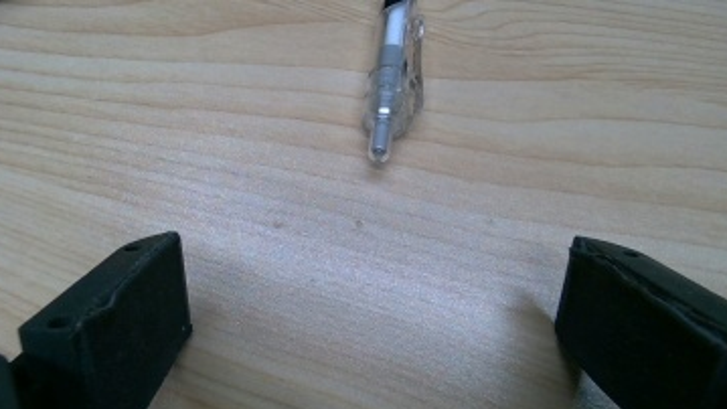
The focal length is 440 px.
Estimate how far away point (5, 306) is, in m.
0.10
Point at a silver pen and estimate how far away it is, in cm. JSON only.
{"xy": [393, 96], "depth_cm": 11.9}
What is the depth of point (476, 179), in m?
0.12
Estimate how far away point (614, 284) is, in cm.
7.3
